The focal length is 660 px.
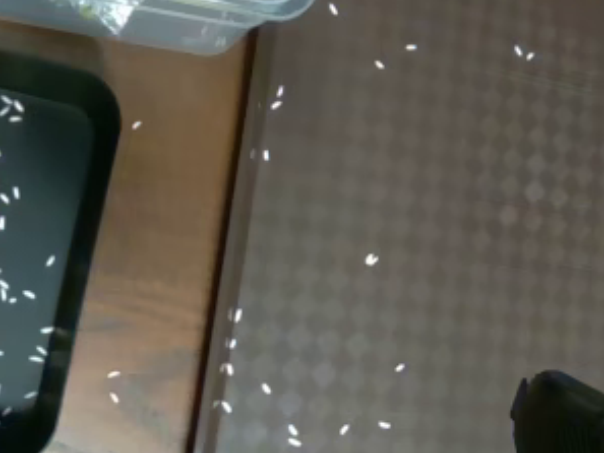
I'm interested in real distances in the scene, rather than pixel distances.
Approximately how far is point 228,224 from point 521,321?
189 mm

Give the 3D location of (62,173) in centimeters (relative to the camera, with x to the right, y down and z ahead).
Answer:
(-12.3, -2.7, 32.4)

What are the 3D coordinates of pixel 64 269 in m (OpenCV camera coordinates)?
(-0.120, 0.022, 0.323)

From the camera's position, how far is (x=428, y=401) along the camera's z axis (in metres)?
0.40

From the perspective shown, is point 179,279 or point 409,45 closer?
point 179,279

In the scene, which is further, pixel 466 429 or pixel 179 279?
pixel 466 429

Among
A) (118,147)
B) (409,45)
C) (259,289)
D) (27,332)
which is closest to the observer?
(27,332)

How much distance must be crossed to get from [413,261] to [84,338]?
0.19 metres

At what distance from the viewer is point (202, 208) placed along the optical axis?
1.164 feet

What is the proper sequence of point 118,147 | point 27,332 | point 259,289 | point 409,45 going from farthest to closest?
point 409,45
point 259,289
point 118,147
point 27,332

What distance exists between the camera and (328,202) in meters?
0.38

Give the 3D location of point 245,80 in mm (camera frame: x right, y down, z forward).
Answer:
(-33, -82, 367)

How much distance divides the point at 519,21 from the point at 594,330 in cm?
19.7

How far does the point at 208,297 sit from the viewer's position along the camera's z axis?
354 millimetres

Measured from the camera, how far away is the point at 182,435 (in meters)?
0.35

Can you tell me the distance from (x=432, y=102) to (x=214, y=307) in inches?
7.04

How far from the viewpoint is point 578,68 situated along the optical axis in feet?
1.46

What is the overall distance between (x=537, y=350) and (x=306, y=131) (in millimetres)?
193

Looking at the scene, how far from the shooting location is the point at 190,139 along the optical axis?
1.160ft

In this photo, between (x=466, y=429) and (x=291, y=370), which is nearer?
(x=291, y=370)

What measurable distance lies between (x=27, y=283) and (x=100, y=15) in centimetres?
13.8

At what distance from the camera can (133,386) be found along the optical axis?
337 mm

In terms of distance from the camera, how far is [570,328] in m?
0.43
